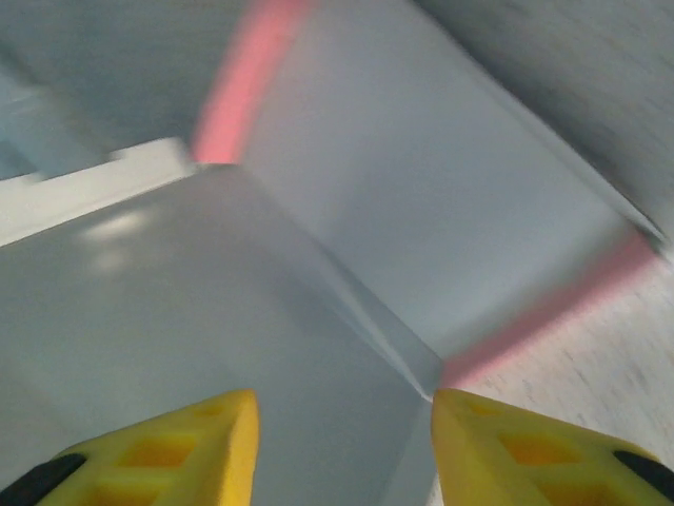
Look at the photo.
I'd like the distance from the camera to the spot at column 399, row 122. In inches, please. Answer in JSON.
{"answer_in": 8.2}
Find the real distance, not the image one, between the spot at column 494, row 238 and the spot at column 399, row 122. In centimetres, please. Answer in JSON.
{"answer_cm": 7.7}
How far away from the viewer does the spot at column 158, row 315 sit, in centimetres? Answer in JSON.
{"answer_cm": 17.9}
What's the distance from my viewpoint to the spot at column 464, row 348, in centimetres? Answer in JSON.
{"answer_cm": 24.4}
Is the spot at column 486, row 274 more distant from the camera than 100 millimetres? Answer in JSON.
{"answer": true}
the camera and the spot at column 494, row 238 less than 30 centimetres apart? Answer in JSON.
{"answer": true}
